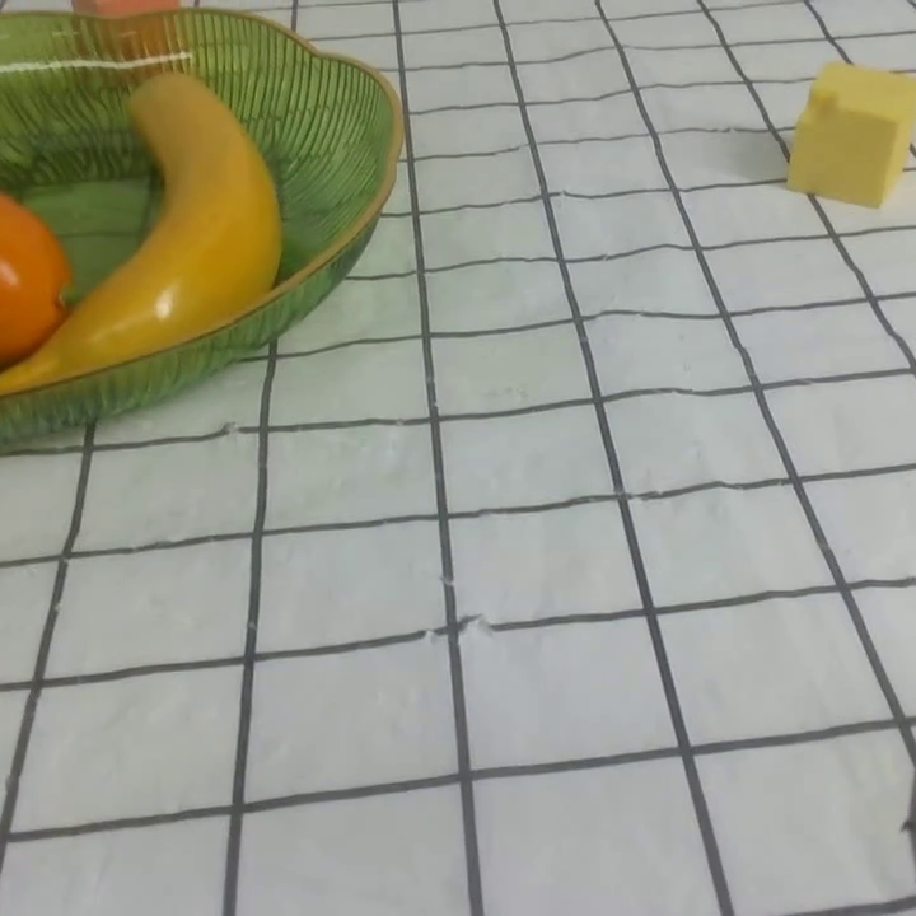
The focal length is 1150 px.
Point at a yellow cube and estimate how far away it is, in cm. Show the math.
Pixel: (855, 132)
Edge pixels: (837, 200), (867, 68)
Apparent span = sqrt((867 - 837)**2 + (200 - 68)**2) = 135 px
True span ~ 4.6 cm
Distance = focal length * true span / apparent span = 1150 * 4.6 / 135 = 39.2 cm
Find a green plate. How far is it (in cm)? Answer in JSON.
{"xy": [317, 153], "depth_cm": 43.3}
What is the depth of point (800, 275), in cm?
38.6
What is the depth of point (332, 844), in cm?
24.1
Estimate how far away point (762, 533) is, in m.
0.302
